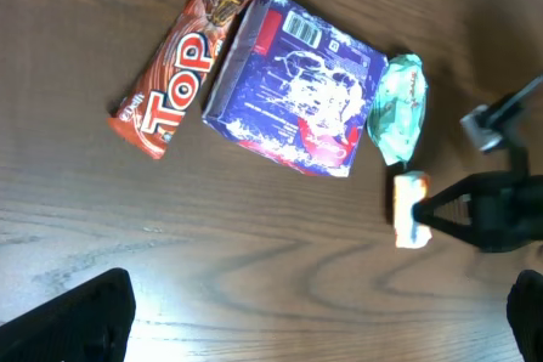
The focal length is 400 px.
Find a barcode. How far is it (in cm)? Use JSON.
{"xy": [299, 28], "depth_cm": 31.7}
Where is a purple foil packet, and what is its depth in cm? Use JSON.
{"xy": [297, 84], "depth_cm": 31.7}
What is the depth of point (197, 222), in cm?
34.6
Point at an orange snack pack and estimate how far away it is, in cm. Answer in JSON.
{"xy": [145, 120], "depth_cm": 30.2}
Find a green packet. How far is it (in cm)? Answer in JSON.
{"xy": [396, 116], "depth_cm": 38.0}
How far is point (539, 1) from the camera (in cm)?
53.8
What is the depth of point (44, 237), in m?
0.295
